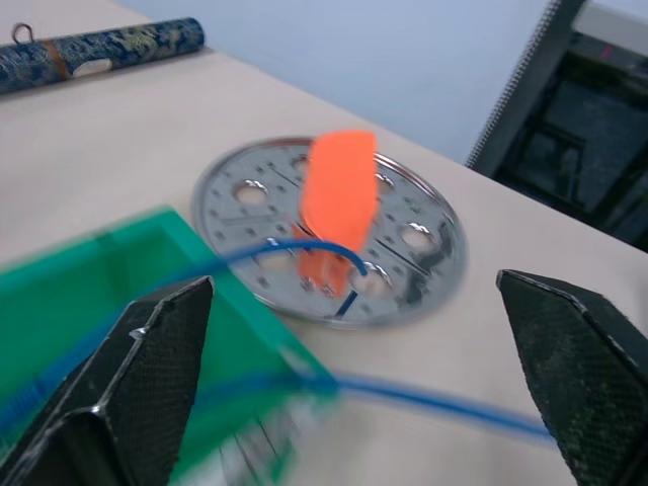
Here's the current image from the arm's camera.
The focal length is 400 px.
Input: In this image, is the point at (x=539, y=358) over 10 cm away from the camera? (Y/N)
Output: N
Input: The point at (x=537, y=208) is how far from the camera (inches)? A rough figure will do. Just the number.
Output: 16
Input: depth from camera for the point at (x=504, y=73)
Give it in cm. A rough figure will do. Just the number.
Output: 51
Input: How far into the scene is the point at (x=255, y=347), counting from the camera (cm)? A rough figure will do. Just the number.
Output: 16
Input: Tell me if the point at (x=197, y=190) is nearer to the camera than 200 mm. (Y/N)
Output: N
